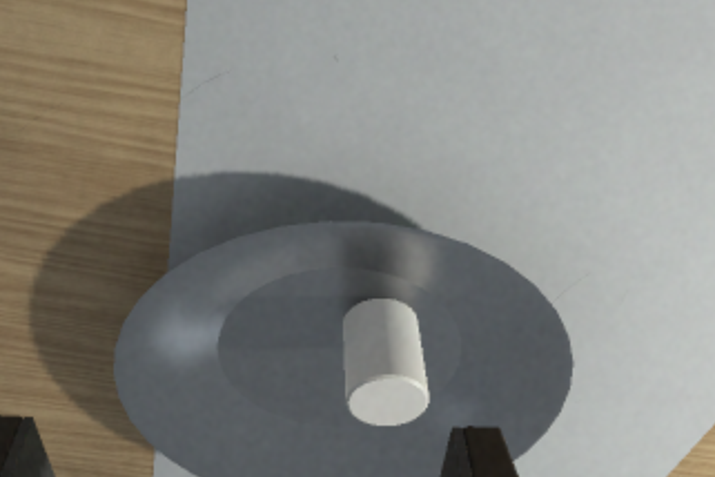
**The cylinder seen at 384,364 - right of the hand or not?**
yes

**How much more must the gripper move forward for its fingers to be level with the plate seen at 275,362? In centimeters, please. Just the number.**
13.2

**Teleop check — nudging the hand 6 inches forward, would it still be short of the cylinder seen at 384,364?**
no

